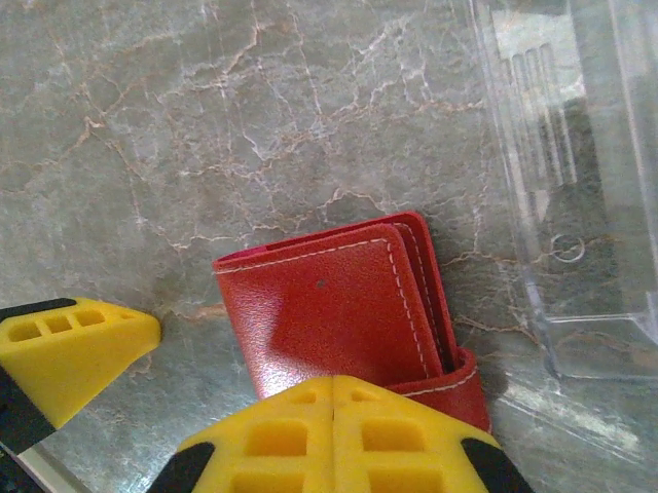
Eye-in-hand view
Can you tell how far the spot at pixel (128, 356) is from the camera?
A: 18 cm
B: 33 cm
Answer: A
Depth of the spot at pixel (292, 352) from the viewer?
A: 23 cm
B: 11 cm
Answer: B
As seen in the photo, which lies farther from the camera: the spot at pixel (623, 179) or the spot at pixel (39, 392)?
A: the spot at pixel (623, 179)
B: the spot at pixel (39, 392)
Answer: B
